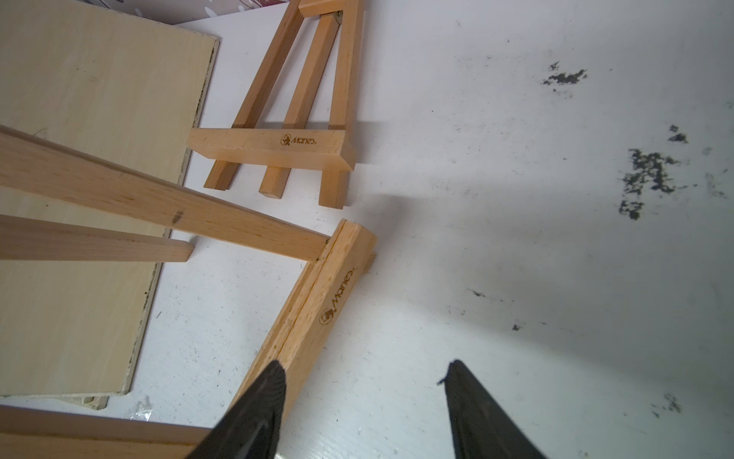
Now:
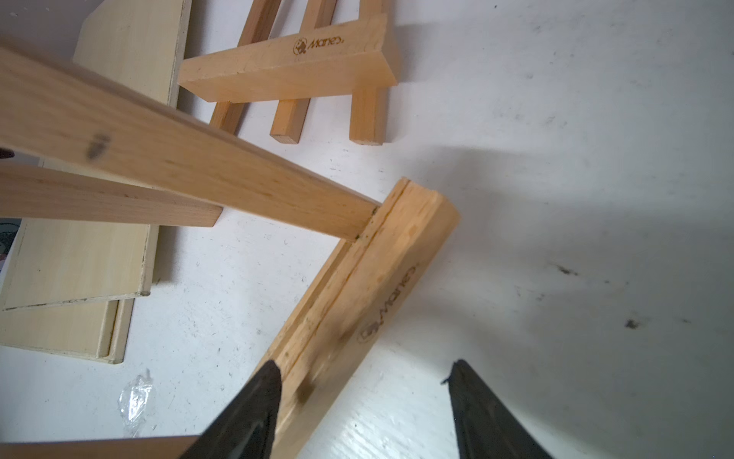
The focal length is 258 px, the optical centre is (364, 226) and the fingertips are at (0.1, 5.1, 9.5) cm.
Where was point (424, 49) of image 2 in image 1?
[379, 140]
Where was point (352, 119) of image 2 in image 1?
[321, 189]
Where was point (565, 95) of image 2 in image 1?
[476, 176]
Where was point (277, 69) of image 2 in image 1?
[268, 151]
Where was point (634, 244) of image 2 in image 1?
[516, 275]
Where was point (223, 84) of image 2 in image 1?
[223, 151]
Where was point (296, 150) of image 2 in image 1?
[279, 204]
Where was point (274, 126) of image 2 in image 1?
[262, 185]
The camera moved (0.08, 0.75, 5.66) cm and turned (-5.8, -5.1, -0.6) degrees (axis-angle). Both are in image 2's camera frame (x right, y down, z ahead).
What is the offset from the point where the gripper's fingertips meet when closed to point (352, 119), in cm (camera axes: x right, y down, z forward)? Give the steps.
Same point in image 1: (321, 189)
Lens distortion: small, but non-square pixels can throw off triangulation
Depth by eye ≈ 16.3 cm
Right of the camera ≈ -0.8 cm
Down from the camera ≈ -6.3 cm
From the fingertips = (right, down, depth) - fingertips = (-0.8, -6.3, 16.3) - (0.1, 5.1, 9.5) = (-0.9, -11.4, 6.8) cm
Between the fingers? no
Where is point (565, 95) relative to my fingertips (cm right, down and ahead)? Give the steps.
Same point in image 1: (476, 176)
Lens distortion: small
Without the rotation = (476, 176) rotated by (5.8, 5.1, 0.6) degrees = (509, 147)
Parallax in x = 509 - 565 = -56 px
Pixels from centre = 509 - 364 = 145 px
Depth = (focal length * move right - pixels from centre * move ahead) / parallax = (258 * 0.08 - 145 * 5.66) / (-56) = (20.64 - 820.7) / (-56) = -800.06 / (-56) = 14.3 cm
Right of the camera ≈ 11.2 cm
Down from the camera ≈ -6.8 cm
From the fingertips = (right, down, depth) - fingertips = (11.2, -6.8, 14.3) - (0.1, 5.1, 9.5) = (11.1, -11.9, 4.8) cm
Between the fingers? no
